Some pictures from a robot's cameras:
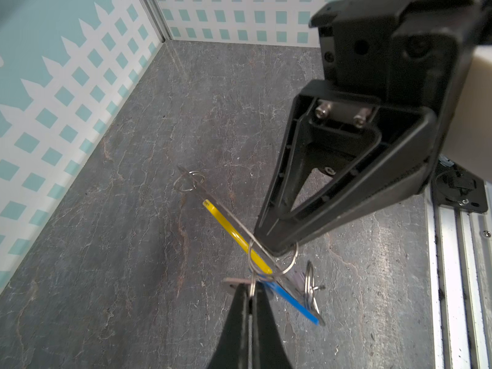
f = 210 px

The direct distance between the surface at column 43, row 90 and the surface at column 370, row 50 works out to 23.6 inches.
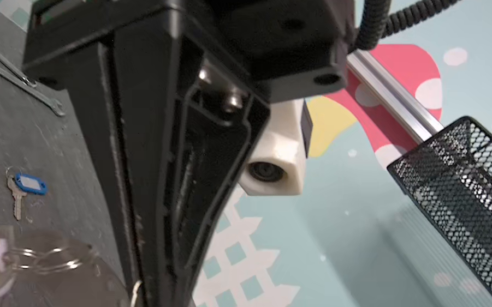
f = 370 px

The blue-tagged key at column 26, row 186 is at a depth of 14.1 inches.
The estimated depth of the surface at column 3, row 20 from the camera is 20.9 inches.
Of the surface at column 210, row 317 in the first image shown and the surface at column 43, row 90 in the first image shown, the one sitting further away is the surface at column 43, row 90 in the first image shown.
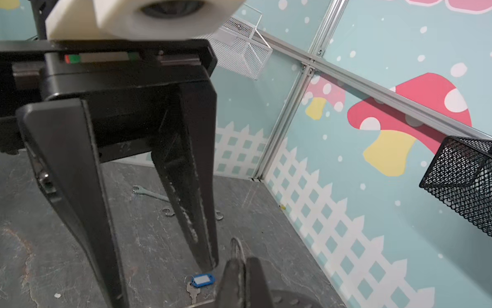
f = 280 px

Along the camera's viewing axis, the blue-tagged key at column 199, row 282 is 21.0 inches out.
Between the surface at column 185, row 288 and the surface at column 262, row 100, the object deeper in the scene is the surface at column 262, row 100.
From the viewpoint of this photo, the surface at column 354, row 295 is 27.1 inches away.
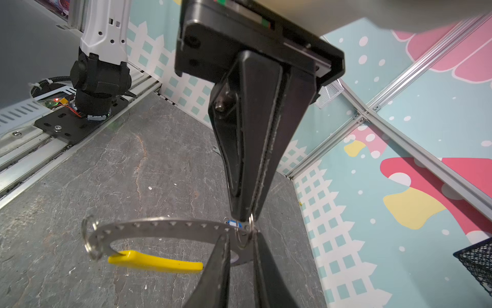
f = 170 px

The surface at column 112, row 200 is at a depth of 12.8 inches.
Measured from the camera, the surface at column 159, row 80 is 26.5 inches away.
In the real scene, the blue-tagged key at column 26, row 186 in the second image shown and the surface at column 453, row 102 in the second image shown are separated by 24.0 inches, point to point.
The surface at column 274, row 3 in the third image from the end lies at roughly 4.1 inches from the camera.
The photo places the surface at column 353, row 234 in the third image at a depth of 27.9 inches.
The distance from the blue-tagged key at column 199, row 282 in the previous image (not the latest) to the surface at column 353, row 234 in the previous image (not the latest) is 15.4 inches.
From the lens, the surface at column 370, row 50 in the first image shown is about 3.3 inches away.
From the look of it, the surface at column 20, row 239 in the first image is 17.6 inches from the camera.
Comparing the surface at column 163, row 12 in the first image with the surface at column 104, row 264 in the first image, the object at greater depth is the surface at column 163, row 12 in the first image.
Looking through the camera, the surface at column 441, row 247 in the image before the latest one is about 21.7 inches away.
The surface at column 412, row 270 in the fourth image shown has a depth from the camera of 16.3 inches.
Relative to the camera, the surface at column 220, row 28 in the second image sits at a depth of 4.4 inches.
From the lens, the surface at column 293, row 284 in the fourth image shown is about 18.0 inches away.
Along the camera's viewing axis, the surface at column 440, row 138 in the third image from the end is 17.9 inches out.
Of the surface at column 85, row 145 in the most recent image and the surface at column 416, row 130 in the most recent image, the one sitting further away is the surface at column 416, row 130 in the most recent image.
